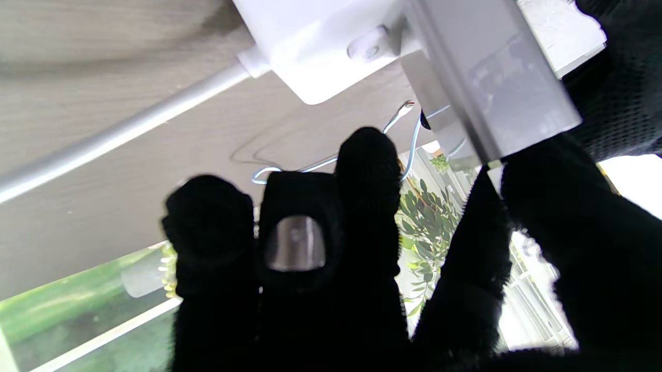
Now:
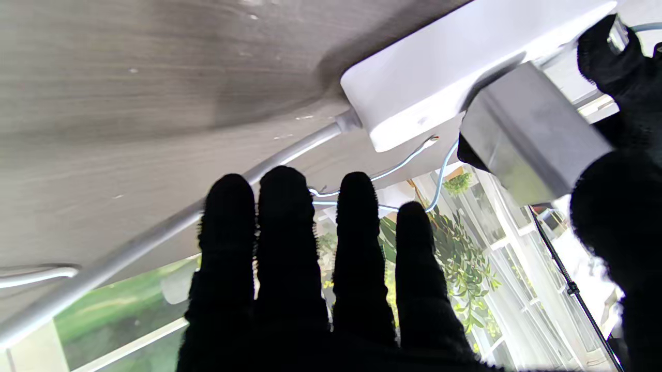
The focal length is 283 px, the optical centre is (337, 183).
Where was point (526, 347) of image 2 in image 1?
[517, 322]
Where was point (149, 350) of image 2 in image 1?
[112, 347]
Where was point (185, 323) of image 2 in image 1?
[151, 317]
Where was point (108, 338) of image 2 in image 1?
[64, 337]
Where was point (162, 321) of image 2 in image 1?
[124, 315]
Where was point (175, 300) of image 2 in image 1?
[139, 293]
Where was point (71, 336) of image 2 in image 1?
[20, 337]
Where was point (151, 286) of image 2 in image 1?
[111, 279]
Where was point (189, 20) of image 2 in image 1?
out of view
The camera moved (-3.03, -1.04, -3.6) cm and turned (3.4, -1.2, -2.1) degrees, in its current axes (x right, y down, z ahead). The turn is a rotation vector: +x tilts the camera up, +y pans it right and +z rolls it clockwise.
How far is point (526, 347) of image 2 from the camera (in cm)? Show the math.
Same point in image 1: (517, 322)
Lens distortion: small
Without the rotation = (517, 322) rotated by (-3.4, 1.2, 2.1) degrees = (526, 353)
Shift in y = 353 - 347 = 6 px, too small to triangulate
Estimated depth ≈ 89.2 cm
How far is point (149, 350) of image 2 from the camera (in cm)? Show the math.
Same point in image 1: (112, 347)
Lens distortion: small
Without the rotation = (112, 347) rotated by (-3.4, 1.2, 2.1) degrees = (107, 359)
Shift in x = 107 - 149 = -42 px
Pixels from centre = 107 - 337 = -230 px
Depth = (focal length * move right - pixels from centre * move ahead) / shift = (283 * (-3.03) - (-230) * (-3.6)) / (-42) = (-857.49 - 828) / (-42) = -1685.49 / (-42) = 40.1 cm
